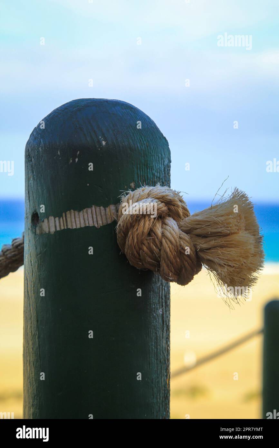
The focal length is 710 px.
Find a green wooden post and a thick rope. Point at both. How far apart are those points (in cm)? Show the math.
Green wooden post: at (92, 275), depth ≈ 59.3 cm
Thick rope: at (190, 237), depth ≈ 58.9 cm
Difference in the image plane ≈ 8.7 cm
Depth difference = 59.3 - 58.9 = 0.4 cm
Total distance = √(difference in the image plane² + depth difference²) = √(8.7² + 0.4²) = 8.7 cm
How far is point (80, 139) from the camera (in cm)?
59.7
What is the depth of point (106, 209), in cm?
59.7
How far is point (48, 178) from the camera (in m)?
0.605
